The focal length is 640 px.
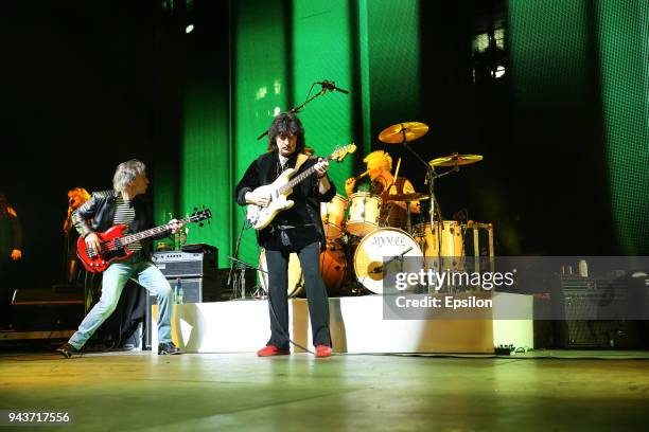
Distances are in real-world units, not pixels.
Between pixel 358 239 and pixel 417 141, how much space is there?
1704 millimetres

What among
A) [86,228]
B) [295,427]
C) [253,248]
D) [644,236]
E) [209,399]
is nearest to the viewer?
[295,427]

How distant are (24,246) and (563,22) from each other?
22.5 ft

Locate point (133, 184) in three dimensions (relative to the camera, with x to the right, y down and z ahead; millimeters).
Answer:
(-1560, -255, 5230)

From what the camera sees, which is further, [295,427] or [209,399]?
[209,399]

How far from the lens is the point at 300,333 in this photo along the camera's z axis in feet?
16.3

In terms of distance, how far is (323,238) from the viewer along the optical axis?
446cm

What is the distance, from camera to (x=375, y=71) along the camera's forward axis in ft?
25.2

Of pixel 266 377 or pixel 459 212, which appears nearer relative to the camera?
pixel 266 377

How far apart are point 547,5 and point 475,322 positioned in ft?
12.9

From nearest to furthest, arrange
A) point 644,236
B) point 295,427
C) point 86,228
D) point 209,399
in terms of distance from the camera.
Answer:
point 295,427 < point 209,399 < point 86,228 < point 644,236

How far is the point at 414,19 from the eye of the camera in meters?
7.55

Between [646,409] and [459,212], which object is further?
[459,212]

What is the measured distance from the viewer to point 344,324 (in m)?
4.83

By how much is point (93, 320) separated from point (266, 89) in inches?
174

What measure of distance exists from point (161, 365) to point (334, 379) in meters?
1.54

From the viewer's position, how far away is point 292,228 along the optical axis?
435 cm

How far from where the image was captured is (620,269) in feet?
19.6

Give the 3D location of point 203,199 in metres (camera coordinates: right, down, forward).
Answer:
(-1.66, -0.22, 8.78)

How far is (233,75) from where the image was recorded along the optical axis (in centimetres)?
880

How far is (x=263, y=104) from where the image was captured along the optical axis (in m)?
8.42

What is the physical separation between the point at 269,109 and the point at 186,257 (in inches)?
121

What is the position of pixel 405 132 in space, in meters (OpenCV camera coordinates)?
(0.79, -0.81, 6.26)
